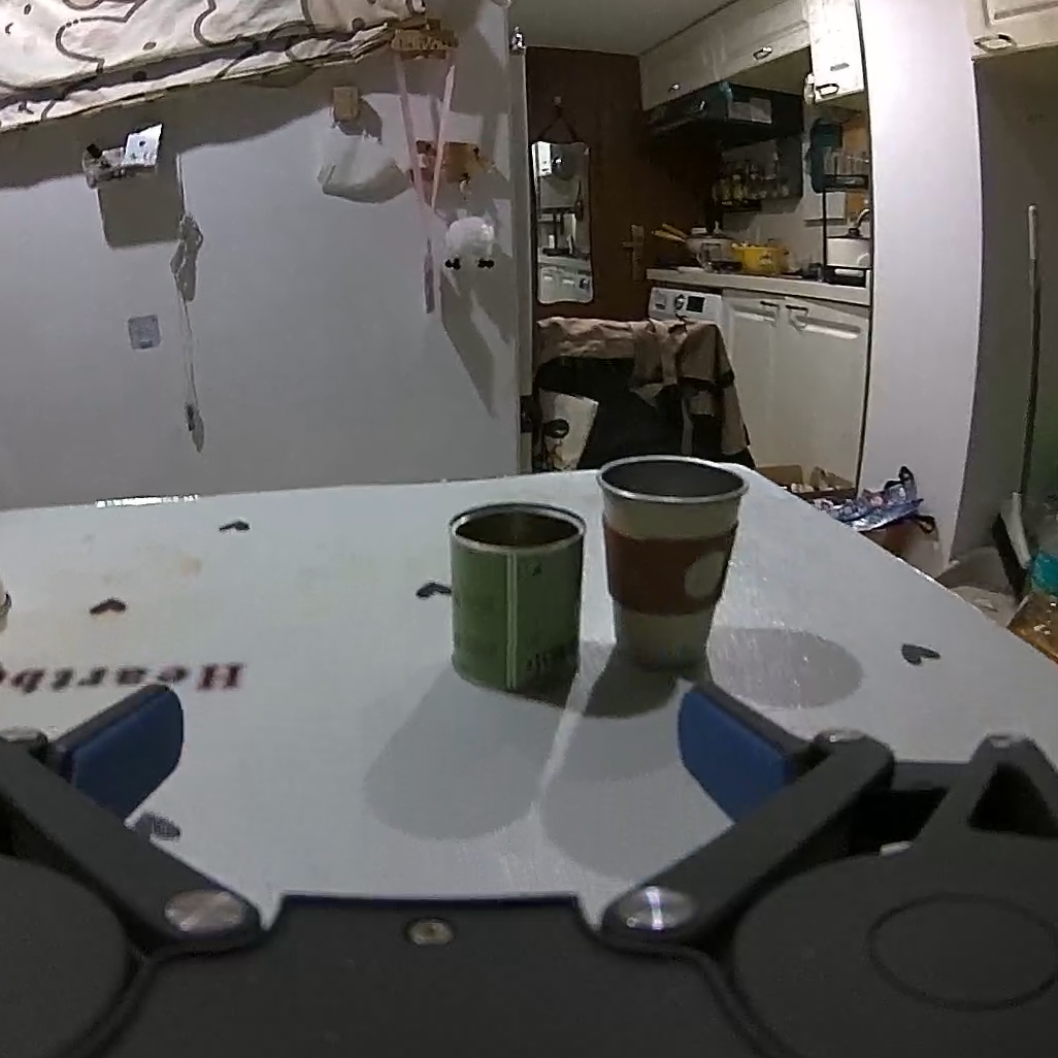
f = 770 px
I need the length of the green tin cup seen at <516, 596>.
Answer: close to 0.108 meters
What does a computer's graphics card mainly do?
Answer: It mainly processes and renders the images shown on the screen.
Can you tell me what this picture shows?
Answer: A gripper with blue-tipped fingers faces a green can and a brown-banded cup on a white table, with a wall and a kitchen area behind.
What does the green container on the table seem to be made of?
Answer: It seems to be made of metal, like a tin can.
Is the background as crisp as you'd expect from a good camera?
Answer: No, it's a bit soft and grainy.
